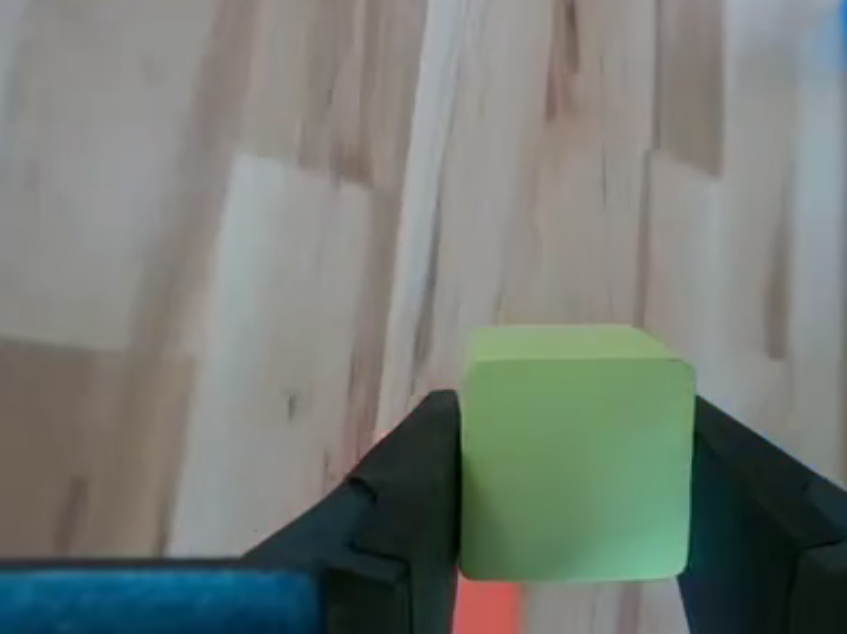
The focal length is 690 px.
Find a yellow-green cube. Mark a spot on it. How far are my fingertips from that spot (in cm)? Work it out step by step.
Where the fingertips would meet: pixel (564, 429), depth ≈ 11.0 cm
Yellow-green cube: pixel (575, 449), depth ≈ 8.7 cm
Forward = object depth - fingertip depth = 8.7 - 11.0 = -2.3 cm
Right of the fingertips ≈ -0.1 cm
Down from the fingertips ≈ -0.1 cm
Straight-line distance = √(forward² + right² + down²) = √((-2.3)² + (-0.1)² + (-0.1)²) = 2.3 cm
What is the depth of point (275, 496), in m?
0.153
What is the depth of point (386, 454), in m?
0.082
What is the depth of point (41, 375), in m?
0.130
